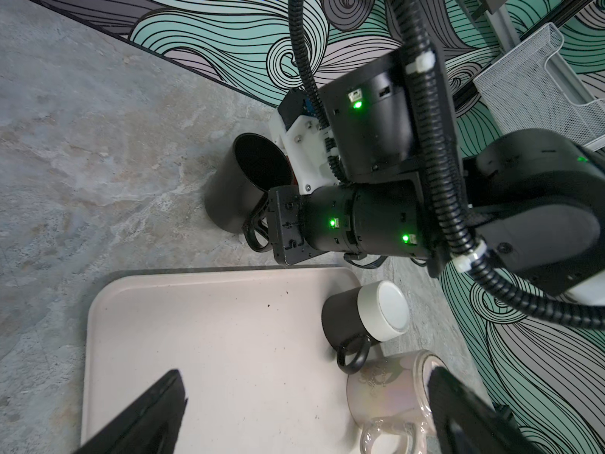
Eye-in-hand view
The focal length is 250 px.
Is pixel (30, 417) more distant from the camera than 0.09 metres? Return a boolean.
true
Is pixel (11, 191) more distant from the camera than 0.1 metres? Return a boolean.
true
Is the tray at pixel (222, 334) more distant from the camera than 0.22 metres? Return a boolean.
true
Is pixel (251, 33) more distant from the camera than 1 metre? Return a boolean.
false
